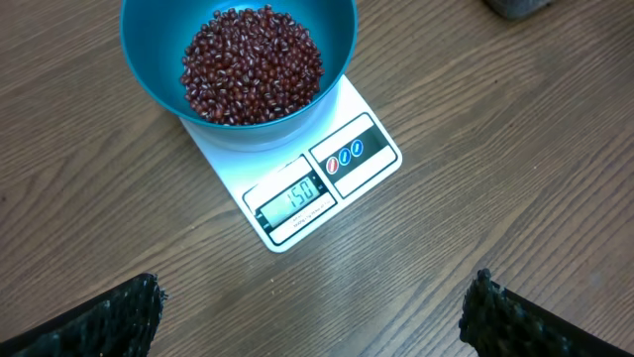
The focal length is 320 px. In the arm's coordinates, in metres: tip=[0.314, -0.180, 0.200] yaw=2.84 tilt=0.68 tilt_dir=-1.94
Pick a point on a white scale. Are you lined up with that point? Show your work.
White scale: at (293, 182)
Spot straight below the gripper: (304, 265)
Error right in the picture ≈ -0.010 m
Error up in the picture ≈ 0.073 m
Picture right, in the arm's axes = (cos(yaw), sin(yaw)) = (cos(2.84), sin(2.84)) = (-0.955, 0.297)
Picture up, in the arm's axes = (-sin(yaw), cos(yaw)) = (-0.297, -0.955)
Move = error right × picture right + error up × picture up = -0.010 × (-0.955, 0.297) + 0.073 × (-0.297, -0.955) = (-0.012, -0.073) m
Goal = tip + move = (0.314, -0.180) + (-0.012, -0.073) = (0.302, -0.253) m
Length of the move = √((-0.012)² + (-0.073)²) = 0.074 m
Lined up (within 0.02 m)? 0.074 ≥ 0.02, so no
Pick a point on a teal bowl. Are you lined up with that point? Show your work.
Teal bowl: at (161, 23)
Spot straight below the gripper: (304, 265)
Error right in the picture ≈ -0.120 m
Error up in the picture ≈ 0.192 m
Picture right, in the arm's axes = (cos(yaw), sin(yaw)) = (cos(2.84), sin(2.84)) = (-0.955, 0.297)
Picture up, in the arm's axes = (-sin(yaw), cos(yaw)) = (-0.297, -0.955)
Move = error right × picture right + error up × picture up = -0.120 × (-0.955, 0.297) + 0.192 × (-0.297, -0.955) = (0.058, -0.219) m
Goal = tip + move = (0.314, -0.180) + (0.058, -0.219) = (0.372, -0.399) m
Length of the move = √(0.058² + (-0.219)²) = 0.227 m
Lined up (within 0.02 m)? 0.227 ≥ 0.02, so no
